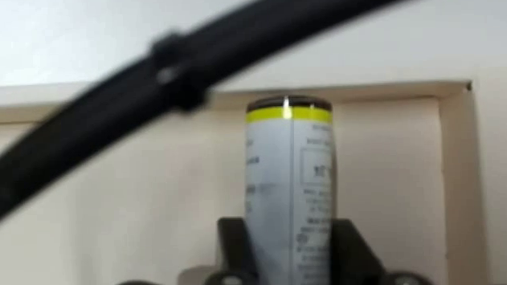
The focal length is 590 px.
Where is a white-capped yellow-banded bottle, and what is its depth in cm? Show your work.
Position in the image: (291, 173)
Opposite edges: (245, 215), (332, 215)
Size in the image = 332 − 245 = 87 px
Actual size ≈ 2.3 cm
Distance = focal length × actual size / size in the image = 590 × 2.3 / 87 = 15.6 cm
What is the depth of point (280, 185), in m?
0.157
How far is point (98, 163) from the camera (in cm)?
19.9
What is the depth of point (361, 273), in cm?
14.1
